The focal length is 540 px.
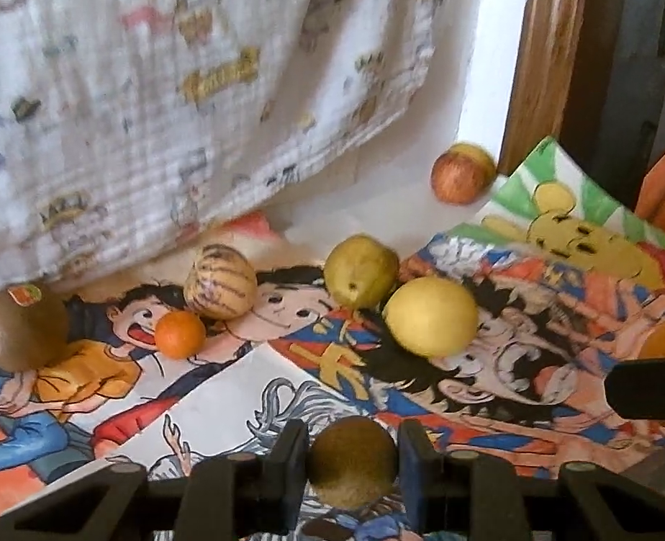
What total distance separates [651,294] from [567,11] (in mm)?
374

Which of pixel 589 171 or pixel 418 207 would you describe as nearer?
pixel 418 207

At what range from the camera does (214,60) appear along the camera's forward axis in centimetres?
35.0

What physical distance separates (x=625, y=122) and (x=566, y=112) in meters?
0.211

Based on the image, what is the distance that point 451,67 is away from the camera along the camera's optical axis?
65.3 centimetres

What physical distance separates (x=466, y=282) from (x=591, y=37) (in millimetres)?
496

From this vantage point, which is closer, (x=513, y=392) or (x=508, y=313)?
(x=513, y=392)

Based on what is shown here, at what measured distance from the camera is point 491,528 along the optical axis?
0.071 meters

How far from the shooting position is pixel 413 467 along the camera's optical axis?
106mm

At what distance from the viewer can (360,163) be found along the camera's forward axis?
1.914ft

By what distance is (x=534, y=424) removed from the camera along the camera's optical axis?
1.023 feet

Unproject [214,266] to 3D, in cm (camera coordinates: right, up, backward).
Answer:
(-8.1, 0.3, -36.0)

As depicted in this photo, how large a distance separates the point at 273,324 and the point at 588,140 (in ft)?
2.142

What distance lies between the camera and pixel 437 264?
49.0cm

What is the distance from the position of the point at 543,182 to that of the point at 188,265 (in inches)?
17.68

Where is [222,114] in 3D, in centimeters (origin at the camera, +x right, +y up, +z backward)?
(-8.1, 11.5, -37.6)

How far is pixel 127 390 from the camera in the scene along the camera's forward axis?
0.306 metres

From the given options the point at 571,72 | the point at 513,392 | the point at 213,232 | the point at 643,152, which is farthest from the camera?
the point at 643,152

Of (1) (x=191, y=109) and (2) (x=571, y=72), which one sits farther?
(2) (x=571, y=72)

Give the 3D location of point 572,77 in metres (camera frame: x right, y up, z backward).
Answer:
(0.299, 0.248, -0.595)

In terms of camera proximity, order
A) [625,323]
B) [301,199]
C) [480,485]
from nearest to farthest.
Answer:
[480,485]
[625,323]
[301,199]

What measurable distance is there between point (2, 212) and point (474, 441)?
317mm

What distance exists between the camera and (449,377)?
1.148 ft
